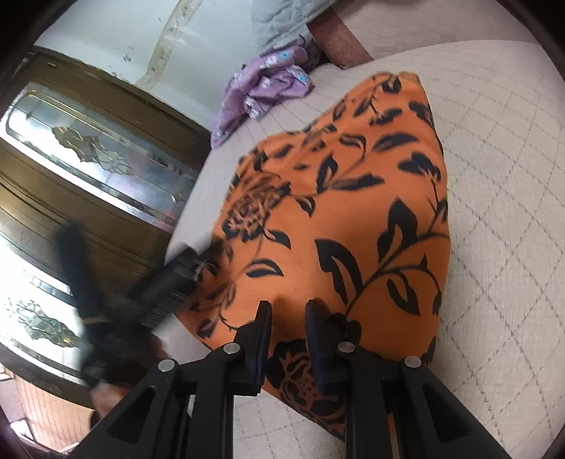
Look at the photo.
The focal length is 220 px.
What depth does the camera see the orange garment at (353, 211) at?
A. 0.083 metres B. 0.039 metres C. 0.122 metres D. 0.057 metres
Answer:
C. 0.122 metres
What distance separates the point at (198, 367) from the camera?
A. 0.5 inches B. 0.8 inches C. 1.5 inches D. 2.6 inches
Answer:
D. 2.6 inches
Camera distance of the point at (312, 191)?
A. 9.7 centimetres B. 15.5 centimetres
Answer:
B. 15.5 centimetres
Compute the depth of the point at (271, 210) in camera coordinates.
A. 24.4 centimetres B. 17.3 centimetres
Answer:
B. 17.3 centimetres
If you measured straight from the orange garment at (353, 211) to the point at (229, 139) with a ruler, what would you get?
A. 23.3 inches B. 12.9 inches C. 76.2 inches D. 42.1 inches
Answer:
A. 23.3 inches
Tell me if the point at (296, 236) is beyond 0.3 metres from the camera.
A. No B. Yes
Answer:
A. No
